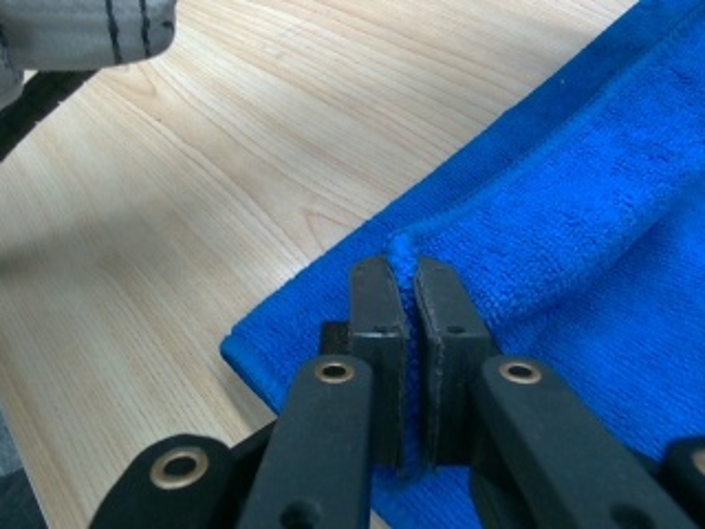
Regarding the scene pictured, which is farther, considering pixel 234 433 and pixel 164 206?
pixel 164 206

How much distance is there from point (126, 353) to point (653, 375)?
0.541 ft

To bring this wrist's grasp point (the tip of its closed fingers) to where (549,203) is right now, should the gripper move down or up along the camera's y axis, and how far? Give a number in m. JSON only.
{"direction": "up", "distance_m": 0.022}

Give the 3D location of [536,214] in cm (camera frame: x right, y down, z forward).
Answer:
(4.6, -1.2, 12.0)

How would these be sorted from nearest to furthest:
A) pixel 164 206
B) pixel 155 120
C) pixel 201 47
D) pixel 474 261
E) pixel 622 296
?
pixel 474 261
pixel 622 296
pixel 164 206
pixel 155 120
pixel 201 47

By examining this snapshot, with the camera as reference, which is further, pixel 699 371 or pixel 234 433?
pixel 234 433

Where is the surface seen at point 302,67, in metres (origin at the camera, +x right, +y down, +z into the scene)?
(-0.028, -0.114, 0.275)

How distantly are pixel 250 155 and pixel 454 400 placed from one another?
0.606ft

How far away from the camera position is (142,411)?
0.158 meters

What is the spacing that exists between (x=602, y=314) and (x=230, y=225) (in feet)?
0.475

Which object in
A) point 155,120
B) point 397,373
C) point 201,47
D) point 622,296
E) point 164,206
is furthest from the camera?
point 201,47

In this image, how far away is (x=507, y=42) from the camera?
0.265 metres

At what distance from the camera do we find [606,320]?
0.440 ft

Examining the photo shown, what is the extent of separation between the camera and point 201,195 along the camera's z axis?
0.720ft

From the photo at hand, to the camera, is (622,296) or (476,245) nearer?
(476,245)

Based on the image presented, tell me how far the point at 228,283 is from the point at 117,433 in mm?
63

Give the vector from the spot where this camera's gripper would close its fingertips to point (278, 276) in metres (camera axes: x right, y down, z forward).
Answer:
(-0.038, -0.002, 0.073)

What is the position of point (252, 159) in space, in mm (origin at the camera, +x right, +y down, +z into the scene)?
(-48, -50, 230)

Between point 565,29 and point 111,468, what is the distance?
300 mm

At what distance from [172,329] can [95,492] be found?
0.056m

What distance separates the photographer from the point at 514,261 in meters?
0.112

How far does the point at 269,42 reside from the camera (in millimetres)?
298

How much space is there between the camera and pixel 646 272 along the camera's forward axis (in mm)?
150

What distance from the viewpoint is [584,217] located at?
4.77 inches

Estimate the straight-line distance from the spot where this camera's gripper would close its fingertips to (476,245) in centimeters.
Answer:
2.3

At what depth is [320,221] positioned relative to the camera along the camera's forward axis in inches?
7.88

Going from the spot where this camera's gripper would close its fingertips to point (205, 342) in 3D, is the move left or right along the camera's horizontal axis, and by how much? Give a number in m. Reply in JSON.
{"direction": "left", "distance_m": 0.062}
